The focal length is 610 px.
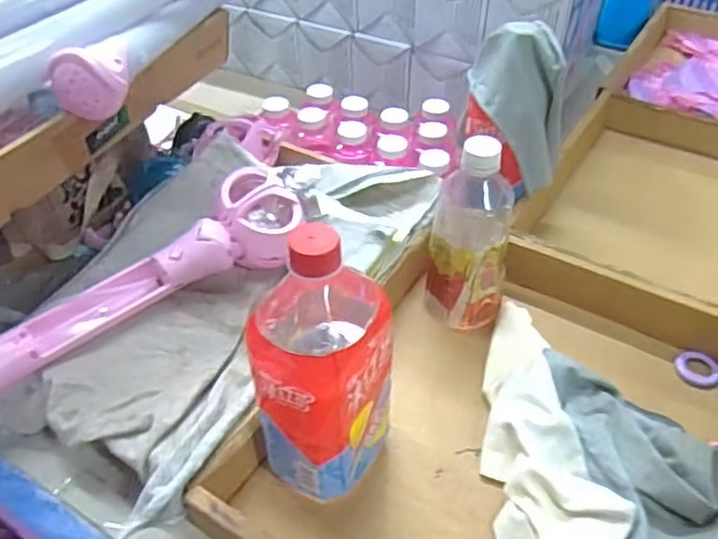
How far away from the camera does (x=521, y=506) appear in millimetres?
442

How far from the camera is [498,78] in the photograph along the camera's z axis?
583 millimetres

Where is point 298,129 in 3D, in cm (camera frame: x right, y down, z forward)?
(-7.6, -17.5, 76.6)

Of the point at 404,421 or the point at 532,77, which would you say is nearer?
the point at 404,421

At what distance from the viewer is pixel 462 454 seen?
0.487 metres

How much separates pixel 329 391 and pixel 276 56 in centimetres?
69.5

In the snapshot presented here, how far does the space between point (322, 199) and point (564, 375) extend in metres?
0.314

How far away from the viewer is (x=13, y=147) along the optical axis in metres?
0.458

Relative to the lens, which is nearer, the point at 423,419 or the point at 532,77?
the point at 423,419

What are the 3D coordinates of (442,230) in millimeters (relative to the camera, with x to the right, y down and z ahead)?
(73, -33, 527)

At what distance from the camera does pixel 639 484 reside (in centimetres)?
43.7

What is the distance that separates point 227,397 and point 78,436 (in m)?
0.108

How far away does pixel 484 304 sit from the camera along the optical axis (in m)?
0.566

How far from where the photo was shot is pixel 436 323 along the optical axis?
0.595 m

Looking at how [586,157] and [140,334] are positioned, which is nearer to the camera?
[140,334]

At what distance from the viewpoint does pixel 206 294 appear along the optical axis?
56.6 cm

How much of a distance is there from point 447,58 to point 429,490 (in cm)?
54.9

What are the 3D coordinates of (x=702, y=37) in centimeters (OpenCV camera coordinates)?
(56.6, -38.1, 98.2)

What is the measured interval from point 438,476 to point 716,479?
0.660 ft

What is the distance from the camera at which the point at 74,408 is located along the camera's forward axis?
46.8cm

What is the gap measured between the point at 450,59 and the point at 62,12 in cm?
45.6

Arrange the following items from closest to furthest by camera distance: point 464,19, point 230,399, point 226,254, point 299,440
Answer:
point 299,440
point 230,399
point 226,254
point 464,19

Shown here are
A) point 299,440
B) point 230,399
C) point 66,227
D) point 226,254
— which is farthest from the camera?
point 66,227
